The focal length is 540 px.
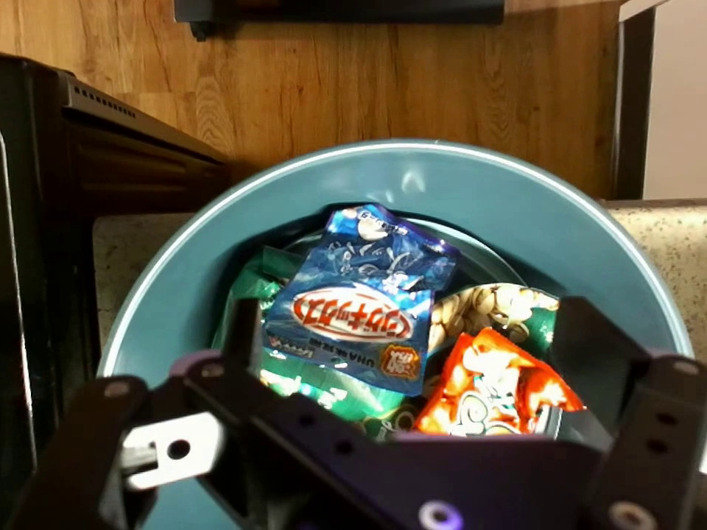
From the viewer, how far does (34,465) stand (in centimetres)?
31.2

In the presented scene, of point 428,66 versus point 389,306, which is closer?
point 389,306

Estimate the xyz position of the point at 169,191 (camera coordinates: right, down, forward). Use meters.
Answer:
(-0.231, -0.092, 0.662)

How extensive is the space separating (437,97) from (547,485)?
121.2cm

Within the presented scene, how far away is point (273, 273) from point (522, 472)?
0.756 feet

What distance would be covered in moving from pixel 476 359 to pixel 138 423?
0.771ft

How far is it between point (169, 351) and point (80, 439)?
21.6cm

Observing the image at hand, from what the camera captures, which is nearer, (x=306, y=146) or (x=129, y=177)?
(x=129, y=177)

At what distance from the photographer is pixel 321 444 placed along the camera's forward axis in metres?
0.086

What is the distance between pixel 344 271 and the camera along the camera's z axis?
0.302m

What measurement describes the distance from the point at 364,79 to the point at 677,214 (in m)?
0.909

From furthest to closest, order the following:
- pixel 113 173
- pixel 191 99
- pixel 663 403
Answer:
pixel 191 99
pixel 113 173
pixel 663 403

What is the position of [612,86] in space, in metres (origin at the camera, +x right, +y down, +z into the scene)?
(0.573, -0.398, 1.255)

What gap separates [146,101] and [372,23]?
52.5cm

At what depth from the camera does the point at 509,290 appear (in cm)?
32.5

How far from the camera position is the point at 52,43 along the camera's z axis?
1.136 meters

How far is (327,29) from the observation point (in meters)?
1.175

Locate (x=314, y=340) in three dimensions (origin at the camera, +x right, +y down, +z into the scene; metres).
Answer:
(-0.021, 0.040, 0.289)

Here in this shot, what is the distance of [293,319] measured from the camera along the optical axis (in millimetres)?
288

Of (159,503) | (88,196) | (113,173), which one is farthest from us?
(113,173)

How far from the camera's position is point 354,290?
0.972ft

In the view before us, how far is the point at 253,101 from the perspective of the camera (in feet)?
3.885

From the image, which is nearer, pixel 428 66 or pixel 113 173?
pixel 113 173
